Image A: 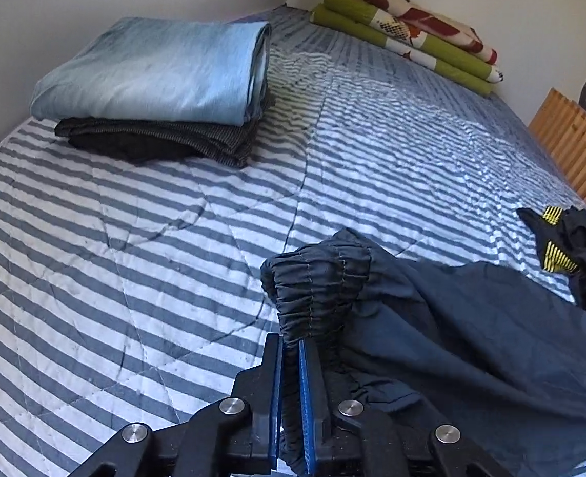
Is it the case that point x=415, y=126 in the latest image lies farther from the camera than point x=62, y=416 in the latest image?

Yes

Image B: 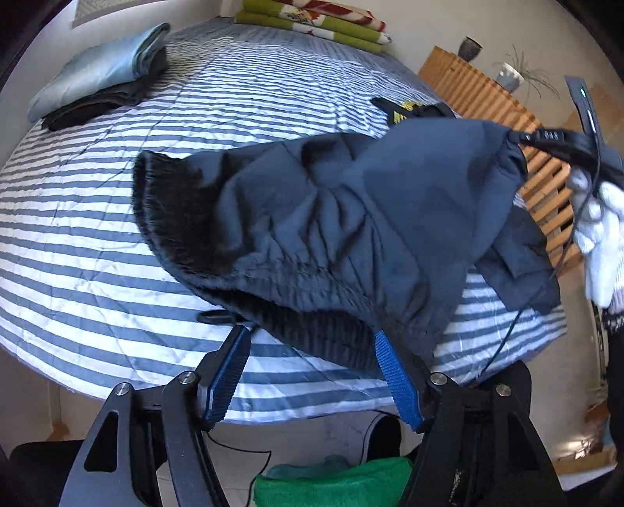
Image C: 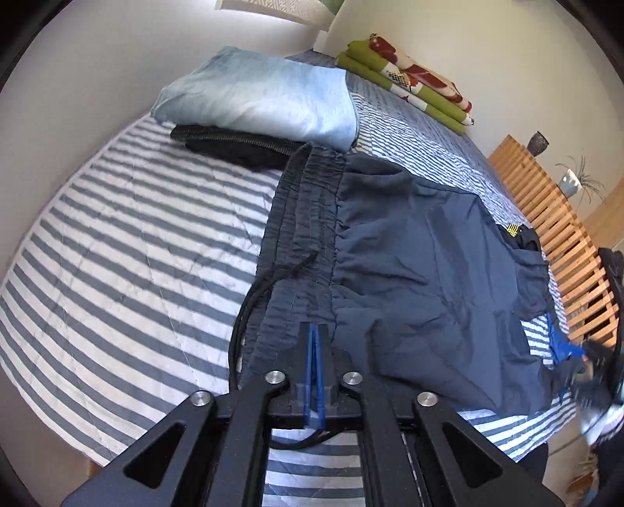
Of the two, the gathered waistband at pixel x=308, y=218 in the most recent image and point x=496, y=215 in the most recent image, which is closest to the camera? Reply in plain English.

The gathered waistband at pixel x=308, y=218 in the most recent image is closest.

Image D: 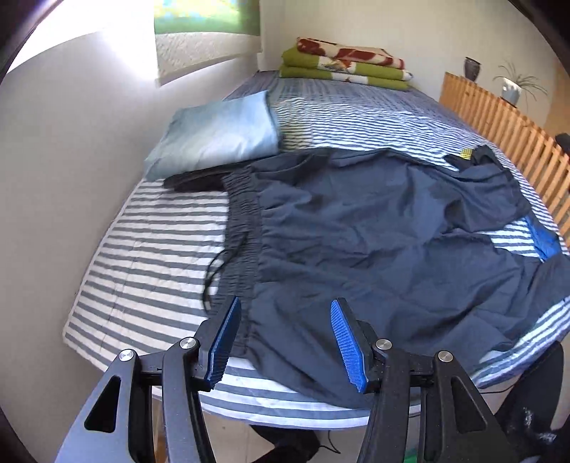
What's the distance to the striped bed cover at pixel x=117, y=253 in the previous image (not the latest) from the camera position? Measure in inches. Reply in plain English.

I'd estimate 6.8 inches.

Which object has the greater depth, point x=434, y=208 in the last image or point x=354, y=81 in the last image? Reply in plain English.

Point x=354, y=81 in the last image is deeper.

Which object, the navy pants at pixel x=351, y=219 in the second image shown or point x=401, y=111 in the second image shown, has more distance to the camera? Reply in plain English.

That's point x=401, y=111 in the second image shown.

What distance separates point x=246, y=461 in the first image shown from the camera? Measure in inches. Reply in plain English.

Estimated at 2.4 inches.

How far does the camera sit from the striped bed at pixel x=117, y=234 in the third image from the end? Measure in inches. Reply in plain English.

Its depth is about 6.7 inches.

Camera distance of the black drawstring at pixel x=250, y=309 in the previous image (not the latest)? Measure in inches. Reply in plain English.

Close to 7.4 inches.

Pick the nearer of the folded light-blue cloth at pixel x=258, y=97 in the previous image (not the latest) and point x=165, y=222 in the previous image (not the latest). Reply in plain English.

Point x=165, y=222 in the previous image (not the latest) is nearer the lens.

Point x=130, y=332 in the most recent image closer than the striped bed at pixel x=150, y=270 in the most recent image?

Yes

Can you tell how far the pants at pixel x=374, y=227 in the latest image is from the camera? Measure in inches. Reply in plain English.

I'd estimate 12.4 inches.

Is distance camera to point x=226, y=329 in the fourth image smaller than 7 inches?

Yes

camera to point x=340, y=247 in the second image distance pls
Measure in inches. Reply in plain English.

7.8 inches or so.

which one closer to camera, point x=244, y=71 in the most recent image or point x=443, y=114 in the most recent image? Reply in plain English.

The nearer one is point x=443, y=114 in the most recent image.

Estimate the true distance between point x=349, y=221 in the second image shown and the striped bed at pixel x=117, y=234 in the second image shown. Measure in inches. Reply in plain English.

They're about 8.5 inches apart.

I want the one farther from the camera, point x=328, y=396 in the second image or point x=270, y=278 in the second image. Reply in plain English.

Probably point x=328, y=396 in the second image.

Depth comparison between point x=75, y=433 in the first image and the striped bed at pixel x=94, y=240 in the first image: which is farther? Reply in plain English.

The striped bed at pixel x=94, y=240 in the first image sits farther back.

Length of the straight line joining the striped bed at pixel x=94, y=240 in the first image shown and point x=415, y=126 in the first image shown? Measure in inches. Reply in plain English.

It's about 22.8 inches.

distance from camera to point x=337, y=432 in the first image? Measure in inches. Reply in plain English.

It's about 2.7 inches away.

